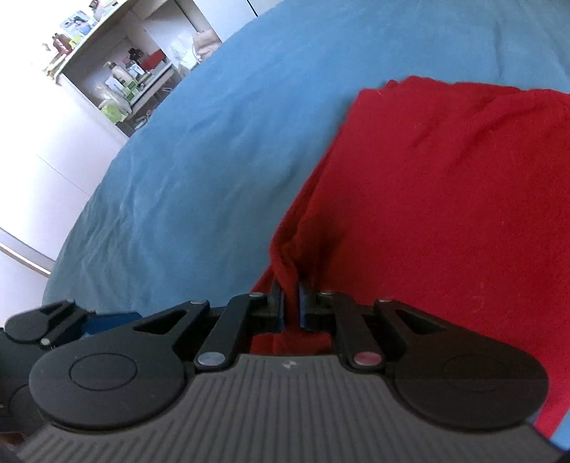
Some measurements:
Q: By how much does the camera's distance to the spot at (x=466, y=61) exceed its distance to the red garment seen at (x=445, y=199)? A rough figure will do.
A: ~8 centimeters.
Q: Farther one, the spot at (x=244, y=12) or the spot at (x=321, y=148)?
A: The spot at (x=244, y=12).
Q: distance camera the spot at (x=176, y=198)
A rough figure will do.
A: ~30 centimeters.
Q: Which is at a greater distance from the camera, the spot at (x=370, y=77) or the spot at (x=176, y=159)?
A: The spot at (x=176, y=159).
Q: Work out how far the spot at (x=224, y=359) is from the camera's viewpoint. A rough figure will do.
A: ~6 centimeters.
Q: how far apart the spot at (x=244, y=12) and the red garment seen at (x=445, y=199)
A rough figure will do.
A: ~87 centimeters.
